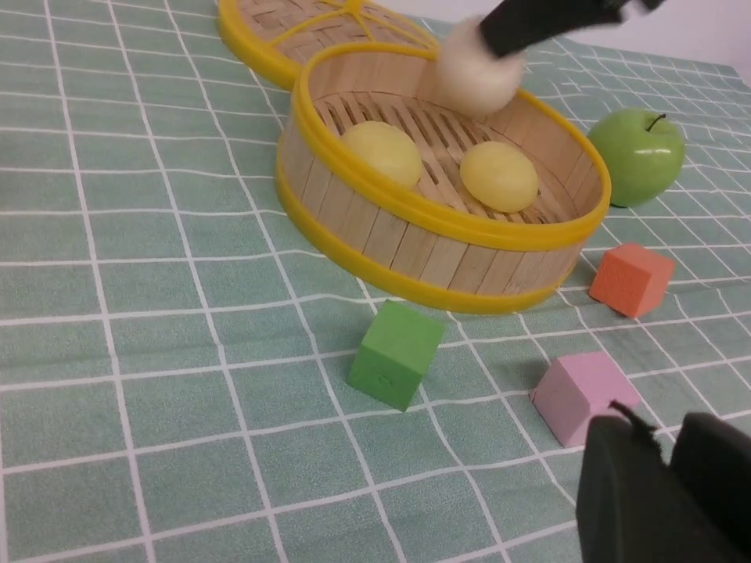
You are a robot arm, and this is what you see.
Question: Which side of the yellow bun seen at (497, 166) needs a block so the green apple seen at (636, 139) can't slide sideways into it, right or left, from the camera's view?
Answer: right

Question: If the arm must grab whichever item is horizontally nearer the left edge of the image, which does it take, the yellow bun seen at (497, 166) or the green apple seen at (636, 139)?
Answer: the yellow bun

